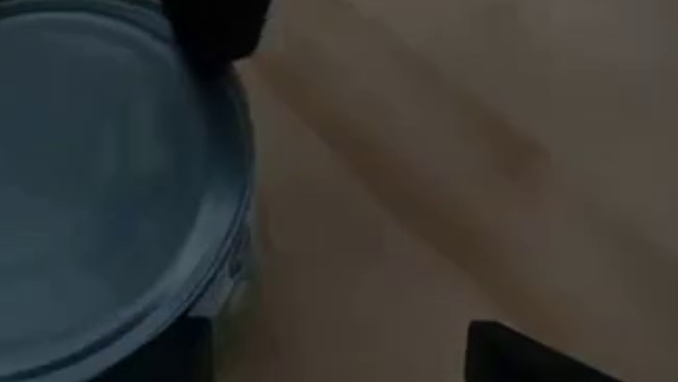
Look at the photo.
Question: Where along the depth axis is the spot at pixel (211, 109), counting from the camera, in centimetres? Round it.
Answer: 13cm.

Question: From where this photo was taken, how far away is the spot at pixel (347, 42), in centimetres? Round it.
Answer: 21cm.

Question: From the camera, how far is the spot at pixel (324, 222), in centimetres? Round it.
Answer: 17cm.

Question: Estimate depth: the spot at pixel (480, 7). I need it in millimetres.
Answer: 234mm.

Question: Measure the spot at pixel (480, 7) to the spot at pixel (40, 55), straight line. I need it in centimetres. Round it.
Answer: 15cm.

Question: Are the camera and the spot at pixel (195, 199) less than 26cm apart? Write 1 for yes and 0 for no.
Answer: 1

